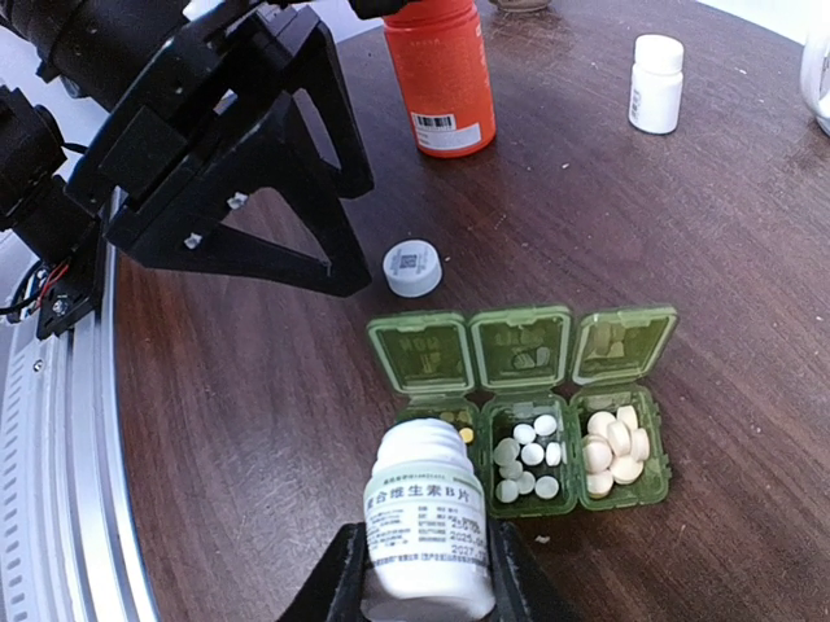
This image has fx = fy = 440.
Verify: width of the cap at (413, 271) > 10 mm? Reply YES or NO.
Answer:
YES
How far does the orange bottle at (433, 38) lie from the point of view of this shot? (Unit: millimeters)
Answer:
Roughly 195 mm.
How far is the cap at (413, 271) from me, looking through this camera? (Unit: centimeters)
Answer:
The depth is 20 cm.
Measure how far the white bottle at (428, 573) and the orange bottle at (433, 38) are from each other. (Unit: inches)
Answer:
It comes to 9 in.
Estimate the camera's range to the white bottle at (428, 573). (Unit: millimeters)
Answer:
The depth is 72 mm.
